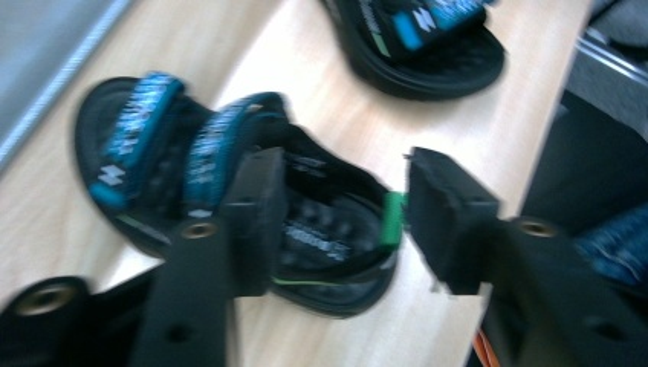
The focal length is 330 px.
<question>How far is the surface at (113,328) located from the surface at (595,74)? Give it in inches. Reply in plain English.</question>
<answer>Going straight from the surface at (113,328) to the surface at (595,74) covers 55.4 in.</answer>
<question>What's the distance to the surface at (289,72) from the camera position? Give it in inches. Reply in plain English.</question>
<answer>The camera's distance to the surface at (289,72) comes out to 8.9 in.</answer>
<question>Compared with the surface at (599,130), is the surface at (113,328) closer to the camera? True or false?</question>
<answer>True.</answer>
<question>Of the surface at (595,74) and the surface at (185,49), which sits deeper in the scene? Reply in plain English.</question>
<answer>Of the surface at (595,74) and the surface at (185,49), the one with the larger depth is the surface at (595,74).</answer>
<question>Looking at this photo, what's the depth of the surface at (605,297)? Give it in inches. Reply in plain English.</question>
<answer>From the viewpoint of this photo, the surface at (605,297) is 2.2 in away.</answer>
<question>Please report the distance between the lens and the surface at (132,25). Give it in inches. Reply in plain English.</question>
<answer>In this image, the depth of the surface at (132,25) is roughly 8.7 in.</answer>
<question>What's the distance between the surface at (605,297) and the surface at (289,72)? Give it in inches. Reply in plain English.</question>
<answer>The surface at (605,297) and the surface at (289,72) sit about 8.2 in from each other.</answer>
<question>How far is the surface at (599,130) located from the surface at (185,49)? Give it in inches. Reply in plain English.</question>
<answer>The distance from the surface at (599,130) to the surface at (185,49) is 14.3 in.</answer>
